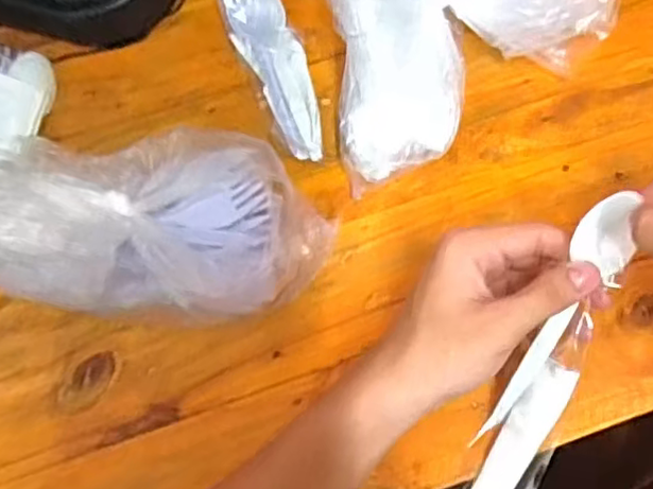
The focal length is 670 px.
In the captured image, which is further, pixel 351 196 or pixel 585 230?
pixel 351 196

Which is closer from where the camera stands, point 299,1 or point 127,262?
point 127,262

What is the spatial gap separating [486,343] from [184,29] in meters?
0.349

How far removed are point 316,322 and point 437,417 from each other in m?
0.095

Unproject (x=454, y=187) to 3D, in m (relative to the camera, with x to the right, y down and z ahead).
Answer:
(0.086, -0.038, 0.436)

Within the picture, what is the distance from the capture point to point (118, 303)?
1.399 ft

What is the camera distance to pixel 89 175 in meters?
0.443

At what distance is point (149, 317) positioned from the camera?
1.485 feet

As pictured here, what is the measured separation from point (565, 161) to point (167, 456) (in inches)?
11.81

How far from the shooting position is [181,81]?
0.528 m

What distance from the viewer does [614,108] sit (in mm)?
428

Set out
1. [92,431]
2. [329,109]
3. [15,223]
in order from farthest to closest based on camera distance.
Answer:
[329,109], [92,431], [15,223]

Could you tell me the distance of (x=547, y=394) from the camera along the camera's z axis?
0.350 m

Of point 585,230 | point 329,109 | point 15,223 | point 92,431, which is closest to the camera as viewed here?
point 585,230

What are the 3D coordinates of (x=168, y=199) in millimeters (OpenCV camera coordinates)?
(-88, -26, 433)

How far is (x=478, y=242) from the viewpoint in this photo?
33.4 cm

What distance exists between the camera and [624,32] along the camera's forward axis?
0.445m

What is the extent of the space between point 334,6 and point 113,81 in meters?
0.184

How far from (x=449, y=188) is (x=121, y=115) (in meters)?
0.239

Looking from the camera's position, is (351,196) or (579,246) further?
(351,196)

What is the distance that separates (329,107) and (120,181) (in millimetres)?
139

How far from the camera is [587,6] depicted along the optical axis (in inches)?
15.90

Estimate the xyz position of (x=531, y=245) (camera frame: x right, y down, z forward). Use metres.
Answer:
(0.106, 0.000, 0.336)
